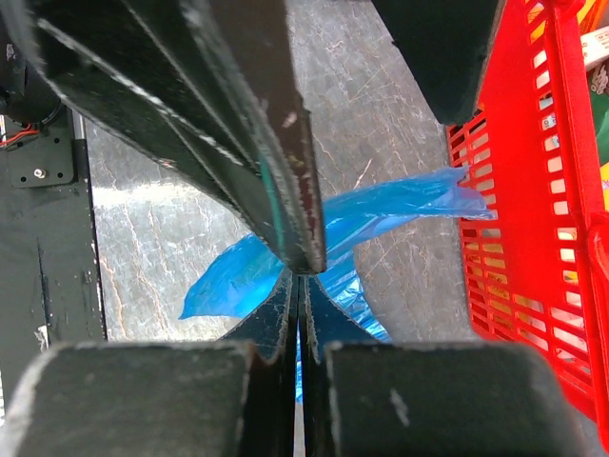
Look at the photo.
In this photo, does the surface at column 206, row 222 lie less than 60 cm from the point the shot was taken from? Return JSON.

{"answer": true}

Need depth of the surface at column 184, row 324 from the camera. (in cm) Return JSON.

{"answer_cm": 43.2}

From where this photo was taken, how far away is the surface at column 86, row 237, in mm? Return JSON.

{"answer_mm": 429}

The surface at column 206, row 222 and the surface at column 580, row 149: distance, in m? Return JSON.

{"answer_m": 0.358}

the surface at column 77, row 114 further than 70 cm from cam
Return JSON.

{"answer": false}

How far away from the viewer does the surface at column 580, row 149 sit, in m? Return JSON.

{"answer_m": 0.227}

